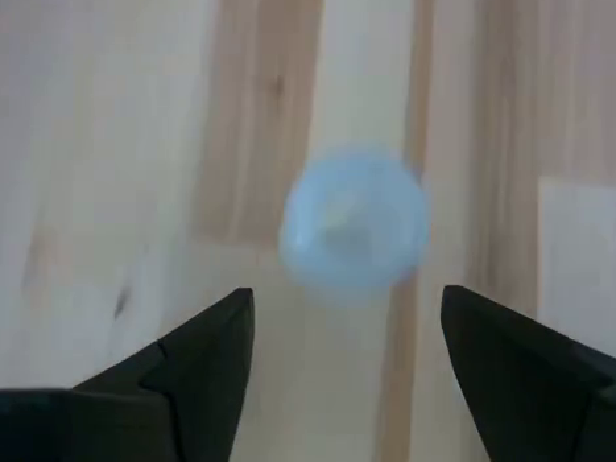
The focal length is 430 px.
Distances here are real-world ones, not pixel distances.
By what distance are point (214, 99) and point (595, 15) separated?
156mm

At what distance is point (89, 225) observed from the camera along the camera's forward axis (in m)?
0.148

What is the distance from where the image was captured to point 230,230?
0.492 feet

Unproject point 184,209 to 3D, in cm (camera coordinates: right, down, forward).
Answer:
(-4.4, -0.8, 15.0)

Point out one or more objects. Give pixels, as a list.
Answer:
- pale bluish translucent bottle [354, 227]

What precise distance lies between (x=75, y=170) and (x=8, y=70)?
4.6 cm

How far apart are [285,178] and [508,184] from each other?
8.2 cm

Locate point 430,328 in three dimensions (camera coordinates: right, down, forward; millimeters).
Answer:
(43, 34, 148)

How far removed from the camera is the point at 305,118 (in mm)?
158

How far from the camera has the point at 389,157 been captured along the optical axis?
0.515 ft

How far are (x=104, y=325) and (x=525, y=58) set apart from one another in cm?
18.4

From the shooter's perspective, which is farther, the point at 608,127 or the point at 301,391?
the point at 608,127

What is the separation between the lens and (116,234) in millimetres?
148

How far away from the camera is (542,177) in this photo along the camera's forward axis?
0.521 ft

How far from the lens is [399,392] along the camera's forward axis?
0.145 meters

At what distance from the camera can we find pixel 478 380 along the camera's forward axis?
87 millimetres
